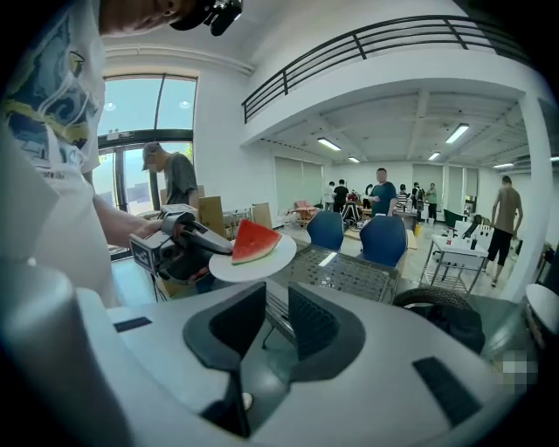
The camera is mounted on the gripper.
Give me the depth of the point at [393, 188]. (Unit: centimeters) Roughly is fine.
Looks like 189 centimeters.
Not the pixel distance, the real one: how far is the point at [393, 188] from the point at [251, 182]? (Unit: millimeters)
~3410 millimeters
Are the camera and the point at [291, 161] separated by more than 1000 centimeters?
no
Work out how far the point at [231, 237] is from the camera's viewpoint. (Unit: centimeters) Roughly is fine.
Roughly 286 centimeters.
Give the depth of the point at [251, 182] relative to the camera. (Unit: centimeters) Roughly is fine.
368 centimeters, roughly.
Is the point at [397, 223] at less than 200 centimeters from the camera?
yes
